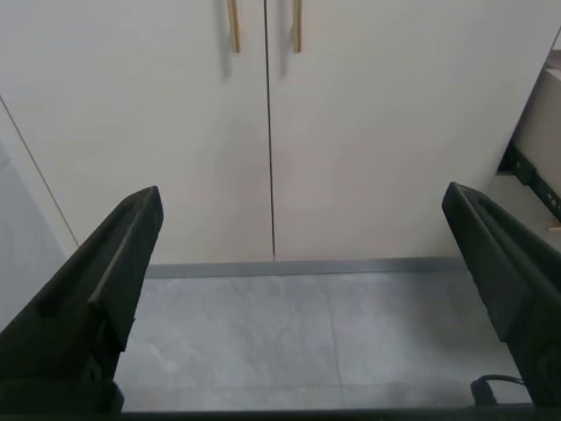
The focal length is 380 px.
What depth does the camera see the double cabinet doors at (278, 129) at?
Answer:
Approximately 63.7 centimetres.
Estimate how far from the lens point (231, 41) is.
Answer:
Approximately 51.9 centimetres.
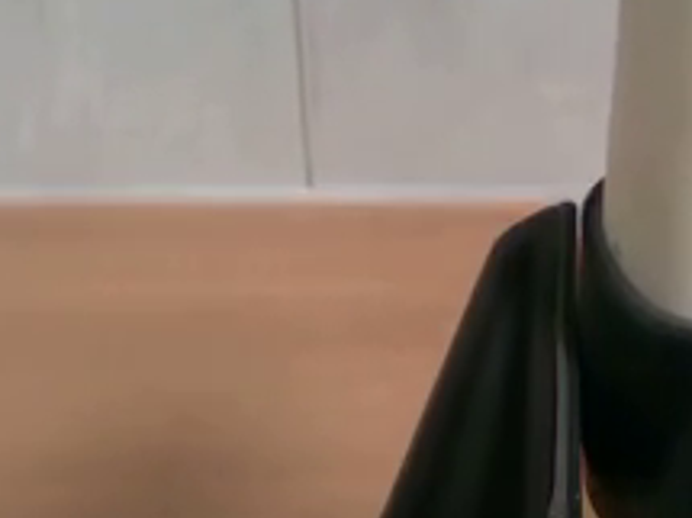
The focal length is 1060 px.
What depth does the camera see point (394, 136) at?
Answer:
Approximately 70.4 centimetres.
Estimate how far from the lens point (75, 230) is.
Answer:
Approximately 65.8 centimetres.
